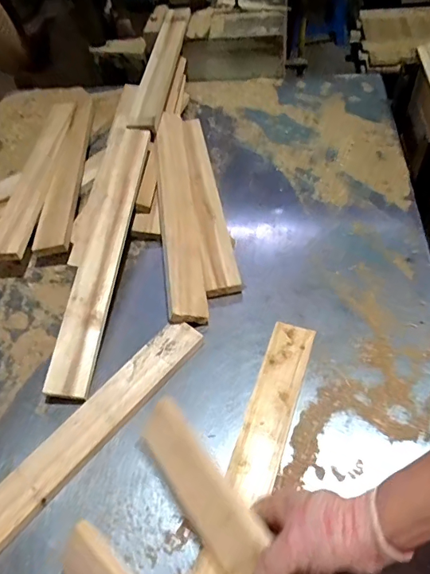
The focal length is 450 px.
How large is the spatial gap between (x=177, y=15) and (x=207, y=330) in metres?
0.991

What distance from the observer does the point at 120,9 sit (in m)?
1.464

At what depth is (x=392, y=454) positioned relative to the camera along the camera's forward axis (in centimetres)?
56.8

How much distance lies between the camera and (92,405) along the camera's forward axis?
2.036 feet

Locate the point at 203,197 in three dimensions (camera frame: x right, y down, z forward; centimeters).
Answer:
(-2.3, -17.5, 87.6)

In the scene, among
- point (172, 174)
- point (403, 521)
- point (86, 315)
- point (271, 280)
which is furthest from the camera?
point (172, 174)

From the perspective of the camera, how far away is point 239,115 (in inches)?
42.89

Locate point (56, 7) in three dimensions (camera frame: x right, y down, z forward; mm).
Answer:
(-511, -899, 1426)

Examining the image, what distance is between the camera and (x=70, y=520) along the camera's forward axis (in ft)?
1.784

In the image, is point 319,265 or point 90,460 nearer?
point 90,460

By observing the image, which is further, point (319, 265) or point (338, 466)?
point (319, 265)

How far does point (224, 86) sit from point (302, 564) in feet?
3.779

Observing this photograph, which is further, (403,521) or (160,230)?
(160,230)

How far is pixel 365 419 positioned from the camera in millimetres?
599

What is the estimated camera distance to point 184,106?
1099 mm

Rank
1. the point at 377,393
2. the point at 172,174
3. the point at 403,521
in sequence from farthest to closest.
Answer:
the point at 172,174 → the point at 377,393 → the point at 403,521

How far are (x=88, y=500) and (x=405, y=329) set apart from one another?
1.649 ft

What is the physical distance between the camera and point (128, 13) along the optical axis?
57.91 inches

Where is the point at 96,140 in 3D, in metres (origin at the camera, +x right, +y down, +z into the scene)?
(-0.296, -0.367, 1.116)

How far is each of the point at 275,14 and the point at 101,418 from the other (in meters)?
1.177

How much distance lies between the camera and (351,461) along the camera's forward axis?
0.563 metres

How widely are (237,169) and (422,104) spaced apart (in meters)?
0.449

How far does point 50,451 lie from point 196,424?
192 mm
